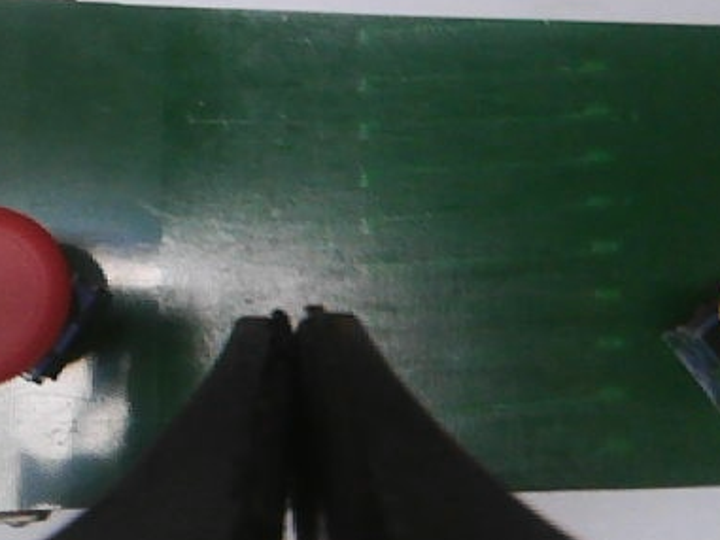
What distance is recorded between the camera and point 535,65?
11.56 inches

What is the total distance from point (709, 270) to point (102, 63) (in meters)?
0.197

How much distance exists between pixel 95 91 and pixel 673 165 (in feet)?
0.595

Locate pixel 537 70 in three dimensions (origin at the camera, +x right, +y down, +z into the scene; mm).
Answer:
(56, -63, 294)

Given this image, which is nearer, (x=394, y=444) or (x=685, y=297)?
(x=394, y=444)

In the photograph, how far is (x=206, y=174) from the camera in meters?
0.272

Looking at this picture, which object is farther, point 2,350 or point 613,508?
point 613,508

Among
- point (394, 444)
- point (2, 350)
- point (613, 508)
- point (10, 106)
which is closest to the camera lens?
point (394, 444)

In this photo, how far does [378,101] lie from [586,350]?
98 mm

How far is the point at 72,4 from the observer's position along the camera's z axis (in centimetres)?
26.6

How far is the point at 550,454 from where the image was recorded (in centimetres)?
28.6

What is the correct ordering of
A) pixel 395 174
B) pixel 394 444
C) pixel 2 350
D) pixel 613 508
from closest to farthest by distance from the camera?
1. pixel 394 444
2. pixel 2 350
3. pixel 395 174
4. pixel 613 508

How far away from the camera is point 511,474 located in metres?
0.283

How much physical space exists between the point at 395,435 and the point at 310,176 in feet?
0.638

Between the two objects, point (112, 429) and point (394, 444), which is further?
point (112, 429)

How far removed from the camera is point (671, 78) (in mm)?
302

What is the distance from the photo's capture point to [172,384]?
0.266m

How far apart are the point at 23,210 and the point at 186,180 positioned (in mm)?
47

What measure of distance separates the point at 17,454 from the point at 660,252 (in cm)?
19.9

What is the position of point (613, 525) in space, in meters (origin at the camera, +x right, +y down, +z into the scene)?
(0.092, 0.093, 0.363)

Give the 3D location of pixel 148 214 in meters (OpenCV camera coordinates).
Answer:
(-0.062, -0.016, 0.268)

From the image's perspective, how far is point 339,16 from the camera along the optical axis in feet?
0.927

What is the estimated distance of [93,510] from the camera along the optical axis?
0.075 m
